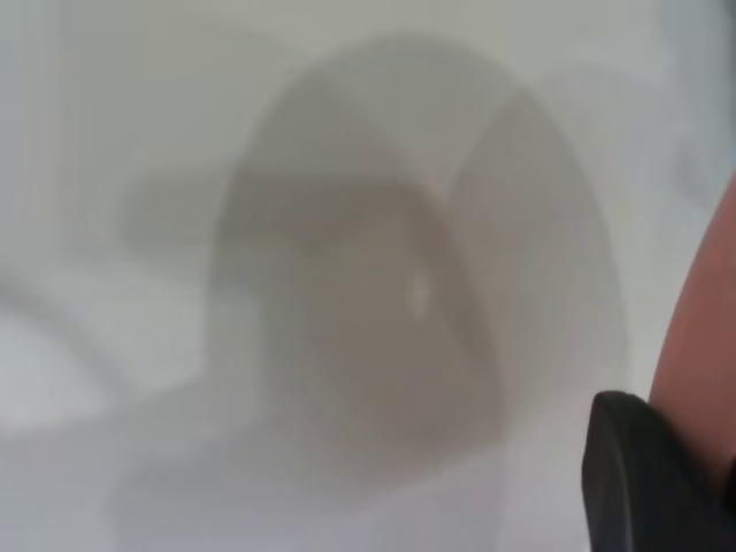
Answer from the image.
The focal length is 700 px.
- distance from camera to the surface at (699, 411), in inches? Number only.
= 4.2
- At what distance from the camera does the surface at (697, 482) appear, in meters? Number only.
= 0.096
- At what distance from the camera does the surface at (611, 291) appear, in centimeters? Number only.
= 29.9
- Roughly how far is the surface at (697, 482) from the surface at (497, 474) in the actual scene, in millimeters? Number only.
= 154
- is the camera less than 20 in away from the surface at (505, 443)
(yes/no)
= yes
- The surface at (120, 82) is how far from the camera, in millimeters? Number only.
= 158
